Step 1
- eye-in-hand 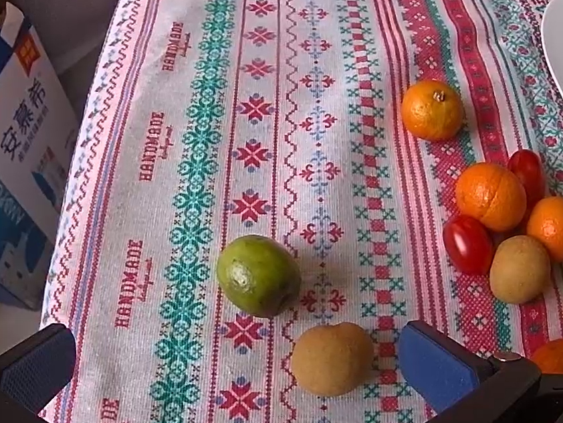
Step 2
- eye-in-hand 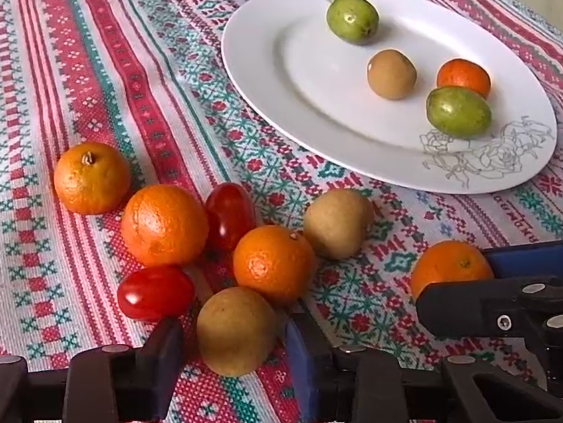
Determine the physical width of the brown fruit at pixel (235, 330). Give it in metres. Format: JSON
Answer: {"value_m": 0.027}
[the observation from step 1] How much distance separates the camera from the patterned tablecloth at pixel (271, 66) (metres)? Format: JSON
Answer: {"value_m": 0.267}
